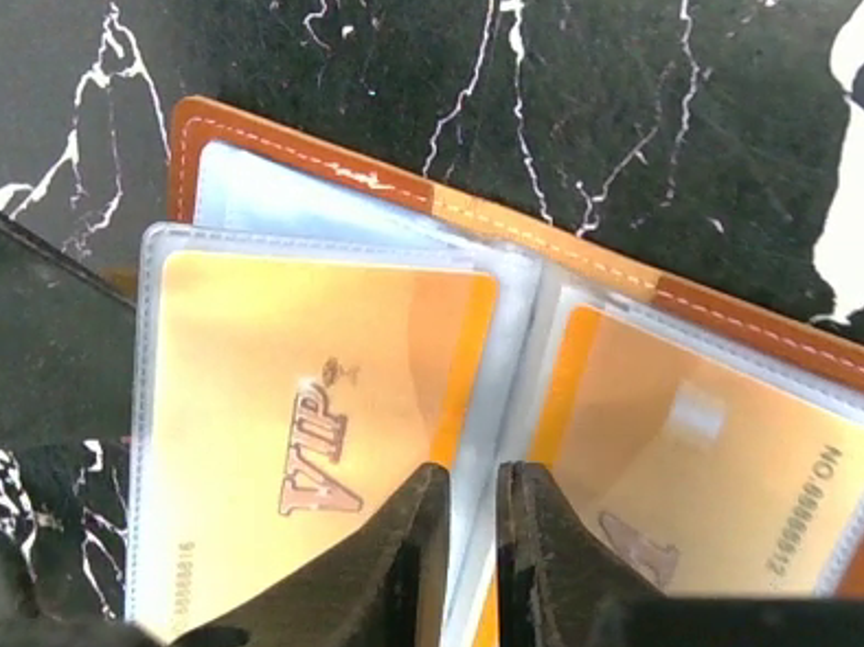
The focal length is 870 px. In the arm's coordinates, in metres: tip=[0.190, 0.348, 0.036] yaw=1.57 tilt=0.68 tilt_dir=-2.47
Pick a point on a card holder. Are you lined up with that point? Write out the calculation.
Card holder: pixel (753, 455)
Where the gripper would land if lowered vertically: (506, 448)
Error right in the image: about 0.044 m
Error up in the image: about 0.009 m
Image right, in the arm's axes = (cos(yaw), sin(yaw)) = (cos(1.57), sin(1.57)) = (0.001, 1.000)
Image up, in the arm's axes = (-sin(yaw), cos(yaw)) = (-1.000, 0.001)
Move = error right * image right + error up * image up = 0.044 * (0.001, 1.000) + 0.009 * (-1.000, 0.001) = (-0.009, 0.044) m
Target = tip + move = (0.190, 0.348) + (-0.009, 0.044) = (0.181, 0.392) m
Distance to move = sqrt((-0.009)^2 + 0.044^2) = 0.045 m
Lined up (within 0.02 m)? 0.045 >= 0.02, so no
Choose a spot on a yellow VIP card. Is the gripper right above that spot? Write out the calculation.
Yellow VIP card: pixel (305, 378)
Where the gripper would land if lowered vertically: (506, 448)
Error right in the image: about -0.026 m
Error up in the image: about 0.018 m
Image right, in the arm's axes = (cos(yaw), sin(yaw)) = (cos(1.57), sin(1.57)) = (0.001, 1.000)
Image up, in the arm's axes = (-sin(yaw), cos(yaw)) = (-1.000, 0.001)
Move = error right * image right + error up * image up = -0.026 * (0.001, 1.000) + 0.018 * (-1.000, 0.001) = (-0.018, -0.026) m
Target = tip + move = (0.190, 0.348) + (-0.018, -0.026) = (0.172, 0.322) m
Distance to move = sqrt((-0.018)^2 + (-0.026)^2) = 0.032 m
Lined up (within 0.02 m)? 0.032 >= 0.02, so no
